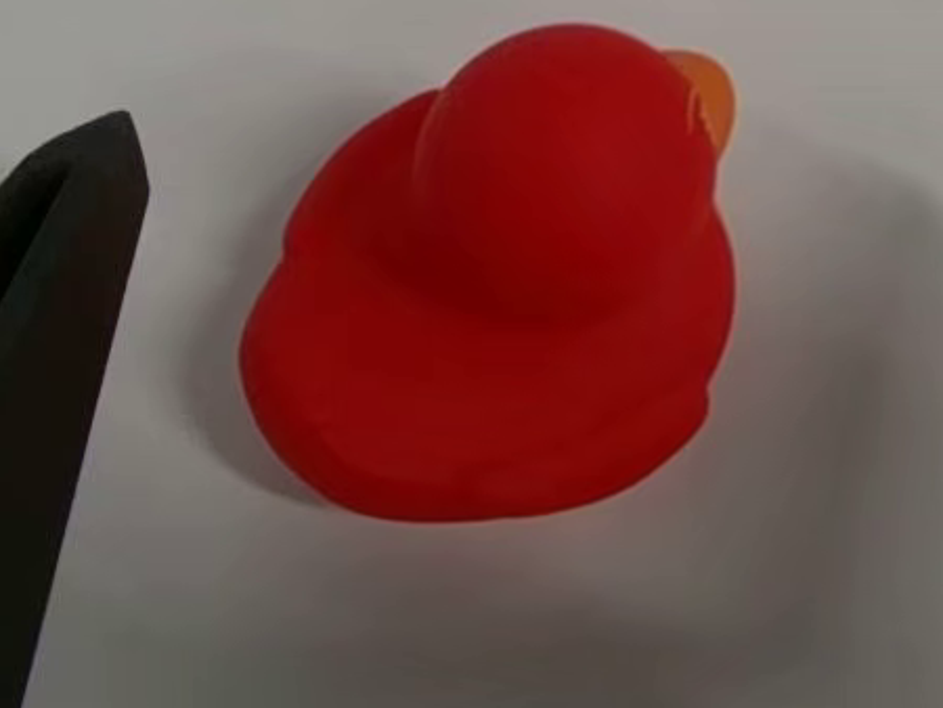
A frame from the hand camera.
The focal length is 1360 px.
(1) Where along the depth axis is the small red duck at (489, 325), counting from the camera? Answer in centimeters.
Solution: It's roughly 12.8 centimeters from the lens.
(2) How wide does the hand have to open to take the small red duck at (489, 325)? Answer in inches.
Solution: About 1.8 inches.
